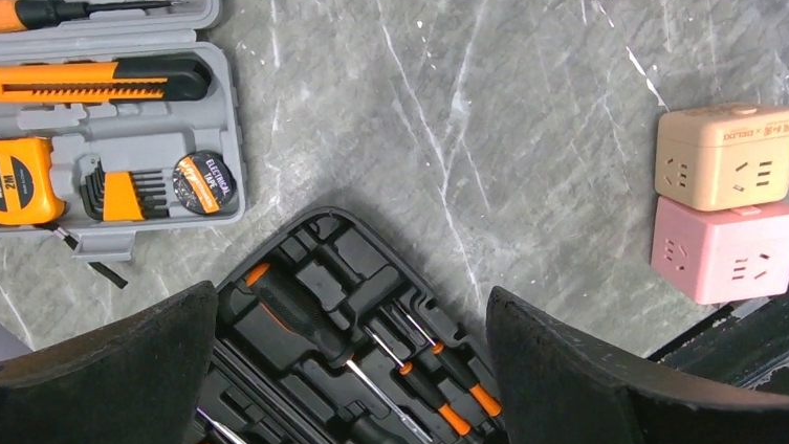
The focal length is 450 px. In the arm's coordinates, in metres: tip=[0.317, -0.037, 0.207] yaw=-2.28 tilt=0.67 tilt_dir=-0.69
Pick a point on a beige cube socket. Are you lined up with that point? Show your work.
Beige cube socket: at (727, 143)
Going straight down, the gripper lands at: (366, 206)
Gap right in the image ≈ 0.219 m
Gap up in the image ≈ 0.049 m
Image right, in the arm's axes = (cos(yaw), sin(yaw)) = (cos(-2.28), sin(-2.28)) = (-0.651, -0.759)
Image up, in the arm's axes = (-sin(yaw), cos(yaw)) = (0.759, -0.651)
Move = gap right × image right + gap up × image up = 0.219 × (-0.651, -0.759) + 0.049 × (0.759, -0.651) = (-0.105, -0.198) m
New position = tip + move = (0.317, -0.037) + (-0.105, -0.198) = (0.212, -0.235) m
Distance to move = √((-0.105)² + (-0.198)²) = 0.224 m
Lined up (within 0.02 m)? 0.224 ≥ 0.02, so no
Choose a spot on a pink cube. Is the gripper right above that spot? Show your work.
Pink cube: at (724, 252)
Going straight down, the gripper lands at: (366, 206)
Gap right in the image ≈ 0.229 m
Gap up in the image ≈ -0.018 m
Image right, in the arm's axes = (cos(yaw), sin(yaw)) = (cos(-2.28), sin(-2.28)) = (-0.651, -0.759)
Image up, in the arm's axes = (-sin(yaw), cos(yaw)) = (0.759, -0.651)
Move = gap right × image right + gap up × image up = 0.229 × (-0.651, -0.759) + (-0.018) × (0.759, -0.651) = (-0.163, -0.162) m
New position = tip + move = (0.317, -0.037) + (-0.163, -0.162) = (0.154, -0.199) m
Distance to move = √((-0.163)² + (-0.162)²) = 0.230 m
Lined up (within 0.02 m)? 0.230 ≥ 0.02, so no
